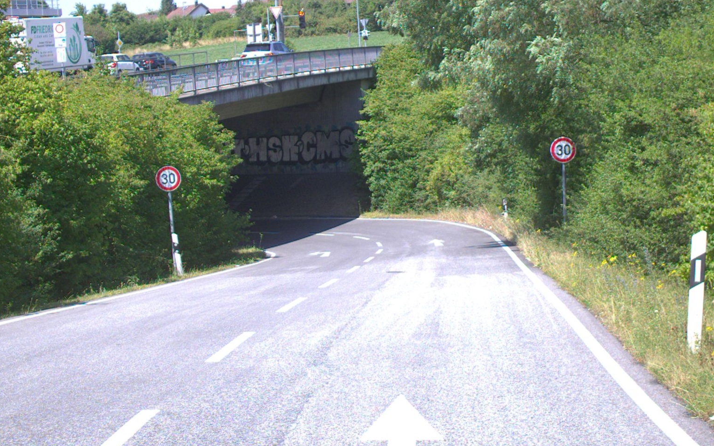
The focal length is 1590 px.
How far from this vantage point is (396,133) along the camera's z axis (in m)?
70.9

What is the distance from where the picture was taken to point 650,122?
914 inches

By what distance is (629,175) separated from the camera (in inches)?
919

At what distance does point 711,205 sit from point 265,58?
5655 cm

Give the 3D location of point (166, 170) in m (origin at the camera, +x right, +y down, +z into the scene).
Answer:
(-4.74, -1.30, 39.68)

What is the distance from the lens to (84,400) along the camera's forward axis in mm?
11601

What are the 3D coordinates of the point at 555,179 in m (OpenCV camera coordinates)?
(5.12, -1.11, 41.01)

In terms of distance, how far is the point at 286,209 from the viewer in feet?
250

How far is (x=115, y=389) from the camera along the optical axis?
1220cm

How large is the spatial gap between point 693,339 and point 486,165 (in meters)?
41.0

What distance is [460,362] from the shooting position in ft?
44.7

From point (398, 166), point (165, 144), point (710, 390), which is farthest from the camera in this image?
point (398, 166)

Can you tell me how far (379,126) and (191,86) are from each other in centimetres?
2406

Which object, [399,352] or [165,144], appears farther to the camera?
[165,144]

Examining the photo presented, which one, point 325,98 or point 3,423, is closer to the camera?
point 3,423

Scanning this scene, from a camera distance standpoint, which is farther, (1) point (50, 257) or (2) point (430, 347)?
(1) point (50, 257)

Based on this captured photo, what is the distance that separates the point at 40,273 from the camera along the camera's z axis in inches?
1105

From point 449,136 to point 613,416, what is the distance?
57809mm

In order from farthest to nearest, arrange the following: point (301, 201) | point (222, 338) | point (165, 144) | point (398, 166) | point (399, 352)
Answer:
1. point (301, 201)
2. point (398, 166)
3. point (165, 144)
4. point (222, 338)
5. point (399, 352)

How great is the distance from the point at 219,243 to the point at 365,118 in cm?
3197

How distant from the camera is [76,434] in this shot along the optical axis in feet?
32.4

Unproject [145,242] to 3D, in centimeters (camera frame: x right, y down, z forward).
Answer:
(-495, 47, 3739)

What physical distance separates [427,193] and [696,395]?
188 ft
